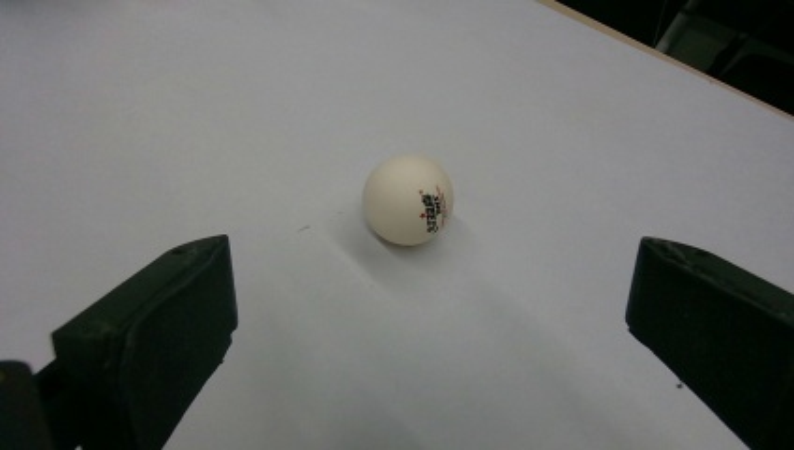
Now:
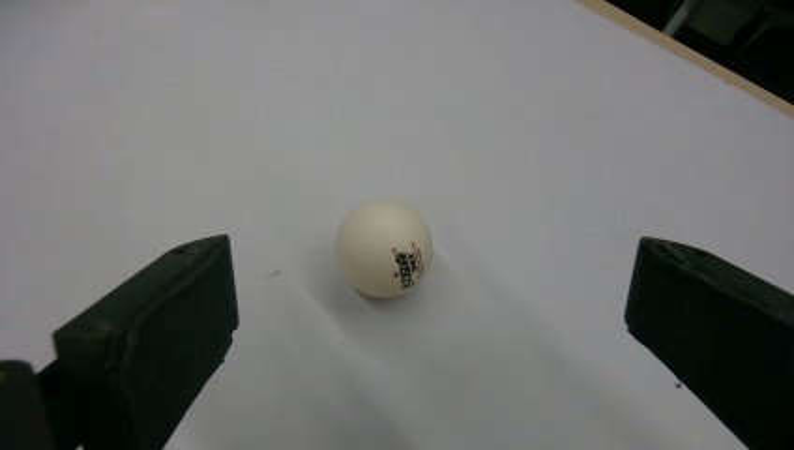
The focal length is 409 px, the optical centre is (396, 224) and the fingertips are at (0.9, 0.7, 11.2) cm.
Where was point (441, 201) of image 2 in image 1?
[455, 173]
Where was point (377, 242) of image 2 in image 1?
[402, 192]
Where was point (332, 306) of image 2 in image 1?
[359, 256]
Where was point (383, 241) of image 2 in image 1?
[408, 189]
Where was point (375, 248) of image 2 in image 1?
[400, 197]
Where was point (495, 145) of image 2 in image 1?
[501, 129]
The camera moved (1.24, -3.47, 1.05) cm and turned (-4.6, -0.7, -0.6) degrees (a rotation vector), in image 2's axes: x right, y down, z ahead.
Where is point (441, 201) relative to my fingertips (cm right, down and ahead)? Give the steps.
Same point in image 1: (455, 173)
Lens distortion: small
Corrected for the turn = (455, 173) rotated by (4.6, 0.7, 0.6) degrees = (462, 140)
Disparity in y = 140 − 201 = -61 px
Pixels from centre = 140 − 224 = -84 px
Depth = (focal length × move down − pixels from centre × move ahead) ÷ disparity = (409 × (-3.47) − (-84) × 1.05) ÷ (-61) = (-1419.23 − (-88.2)) ÷ (-61) = -1331.03 ÷ (-61) = 21.8 cm
Right of the camera = (x − centre x) × depth ÷ focal length = (441 − 396) × 21.8 ÷ 409 = 2.4 cm
Down from the camera = (y − centre y) × depth ÷ focal length = (201 − 224) × 21.8 ÷ 409 = -1.2 cm
Offset = (right, down, depth) − fingertips = (2.4, -1.2, 21.8) − (0.9, 0.7, 11.2) = (1.5, -1.9, 10.6) cm
Would closing now pinch that exact spot? no
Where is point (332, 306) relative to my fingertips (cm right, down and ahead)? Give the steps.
Same point in image 1: (359, 256)
Lens distortion: small
Corrected for the turn = (359, 256) rotated by (4.6, 0.7, 0.6) degrees = (364, 223)
Disparity in y = 223 − 306 = -83 px
Pixels from centre = 223 − 224 = -1 px
Depth = (focal length × move down − pixels from centre × move ahead) ÷ disparity = (409 × (-3.47) − (-1) × 1.05) ÷ (-83) = (-1419.23 − (-1.05)) ÷ (-83) = -1418.18 ÷ (-83) = 17.1 cm
Right of the camera = (x − centre x) × depth ÷ focal length = (332 − 396) × 17.1 ÷ 409 = -2.7 cm
Down from the camera = (y − centre y) × depth ÷ focal length = (306 − 224) × 17.1 ÷ 409 = 3.4 cm
Offset = (right, down, depth) − fingertips = (-2.7, 3.4, 17.1) − (0.9, 0.7, 11.2) = (-3.6, 2.7, 5.9) cm
Would closing now pinch that exact spot? no
